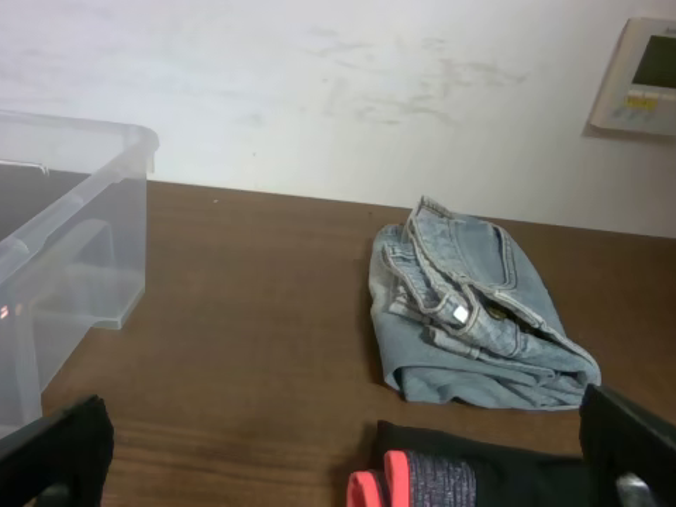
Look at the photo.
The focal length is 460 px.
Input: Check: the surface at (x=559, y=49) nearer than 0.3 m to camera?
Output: no
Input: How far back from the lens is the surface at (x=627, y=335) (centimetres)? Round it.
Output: Somewhere near 43 cm.
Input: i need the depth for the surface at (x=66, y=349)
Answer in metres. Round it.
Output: About 0.30 m.
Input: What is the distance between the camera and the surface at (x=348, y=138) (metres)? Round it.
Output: 0.59 m from the camera.
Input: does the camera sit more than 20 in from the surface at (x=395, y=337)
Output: no
